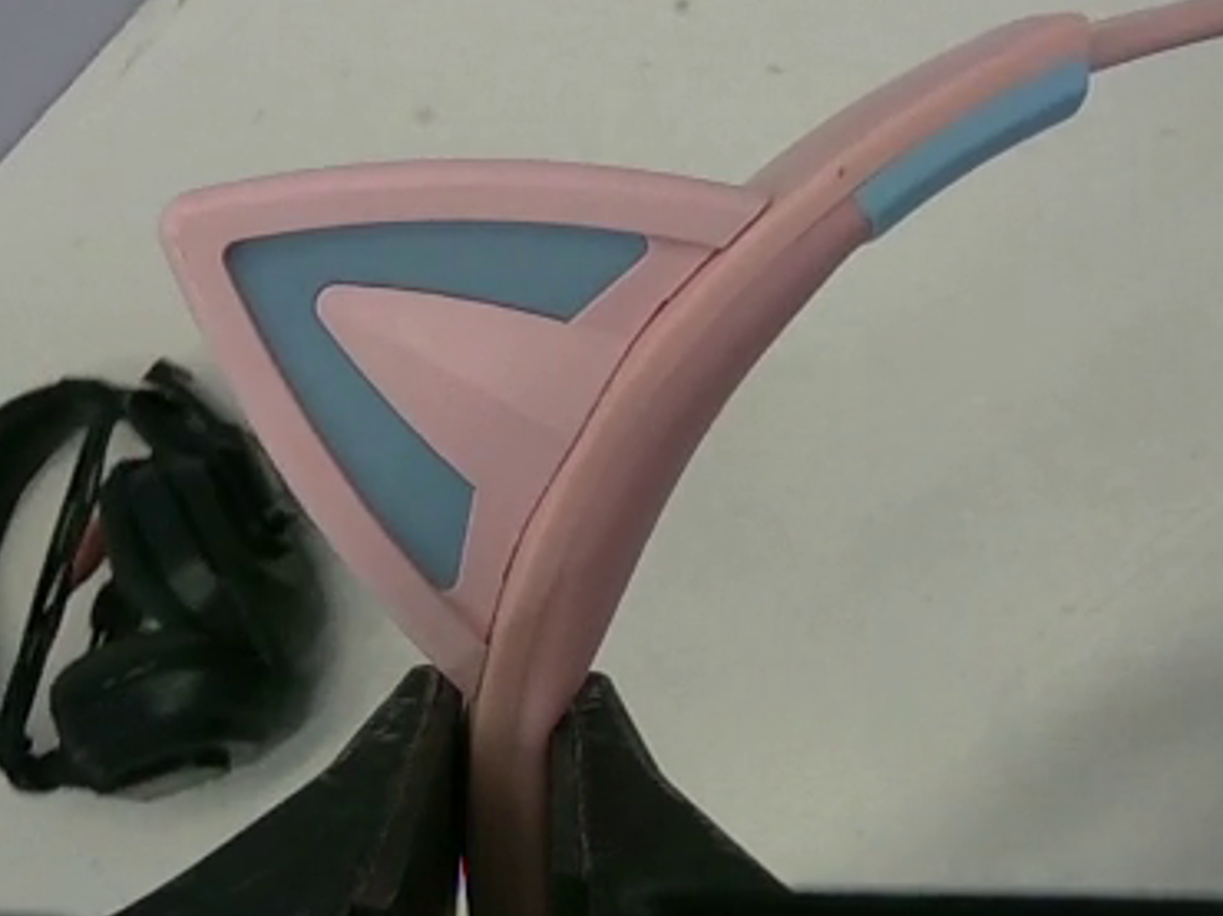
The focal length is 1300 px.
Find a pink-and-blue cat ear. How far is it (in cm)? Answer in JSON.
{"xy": [421, 325], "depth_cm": 11.9}
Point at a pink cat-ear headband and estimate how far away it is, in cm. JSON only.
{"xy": [477, 358], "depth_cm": 11.9}
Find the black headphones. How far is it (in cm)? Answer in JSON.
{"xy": [193, 679], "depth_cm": 42.8}
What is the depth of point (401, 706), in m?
0.129
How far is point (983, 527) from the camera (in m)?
0.390
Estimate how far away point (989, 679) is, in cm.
38.2
